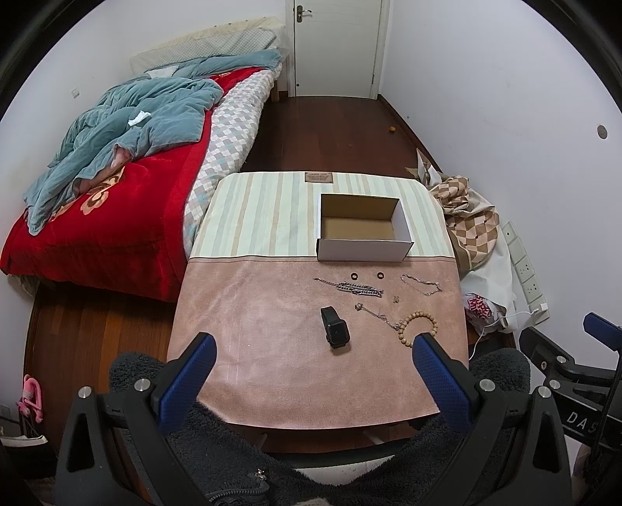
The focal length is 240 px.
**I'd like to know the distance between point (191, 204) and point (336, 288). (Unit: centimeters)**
39.5

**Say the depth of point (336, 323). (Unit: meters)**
0.362

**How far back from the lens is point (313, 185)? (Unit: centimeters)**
59.3

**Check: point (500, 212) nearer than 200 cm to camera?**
yes

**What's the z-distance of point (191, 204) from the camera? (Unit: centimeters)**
51.5

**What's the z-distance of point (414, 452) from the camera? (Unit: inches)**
10.2

